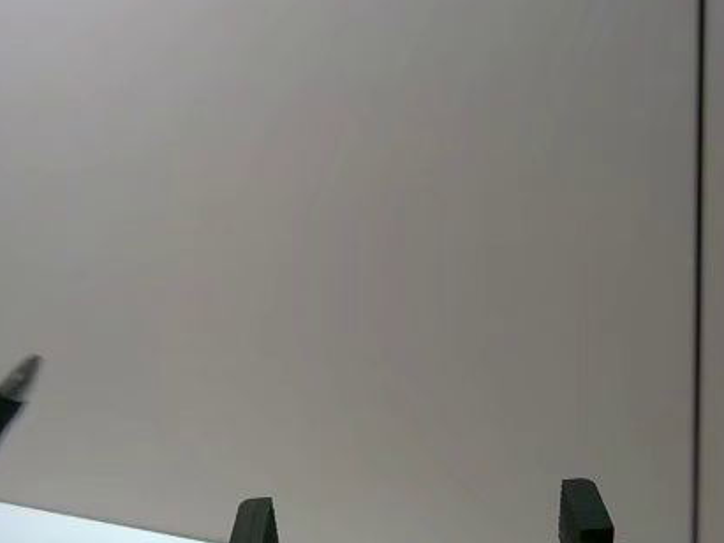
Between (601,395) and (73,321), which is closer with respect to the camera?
(601,395)

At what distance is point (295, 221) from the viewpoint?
539mm

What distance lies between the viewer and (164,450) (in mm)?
684

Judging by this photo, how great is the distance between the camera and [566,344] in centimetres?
46.7

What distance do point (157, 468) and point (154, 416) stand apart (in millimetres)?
59

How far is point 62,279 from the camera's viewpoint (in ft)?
2.220

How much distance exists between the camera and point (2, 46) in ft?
2.055

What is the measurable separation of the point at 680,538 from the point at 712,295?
182 mm

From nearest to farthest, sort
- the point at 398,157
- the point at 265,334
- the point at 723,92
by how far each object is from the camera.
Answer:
the point at 723,92 → the point at 398,157 → the point at 265,334

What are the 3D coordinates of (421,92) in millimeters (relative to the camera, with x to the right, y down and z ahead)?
(40, -118, 465)

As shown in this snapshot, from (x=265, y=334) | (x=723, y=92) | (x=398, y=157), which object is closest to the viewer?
(x=723, y=92)

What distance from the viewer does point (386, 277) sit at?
0.516 m

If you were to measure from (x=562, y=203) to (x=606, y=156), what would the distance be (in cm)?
4.0

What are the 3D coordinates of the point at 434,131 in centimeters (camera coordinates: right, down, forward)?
(4.9, -9.3, 46.8)

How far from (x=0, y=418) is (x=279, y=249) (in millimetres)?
314

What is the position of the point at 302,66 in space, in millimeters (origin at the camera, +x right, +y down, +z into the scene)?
(-41, -144, 499)

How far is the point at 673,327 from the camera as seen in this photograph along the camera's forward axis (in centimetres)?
43.0

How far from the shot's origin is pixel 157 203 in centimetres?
59.6

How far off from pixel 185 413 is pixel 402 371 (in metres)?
0.237

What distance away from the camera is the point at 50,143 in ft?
2.079

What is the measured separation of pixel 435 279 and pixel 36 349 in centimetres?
45.5

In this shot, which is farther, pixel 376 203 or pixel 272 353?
pixel 272 353
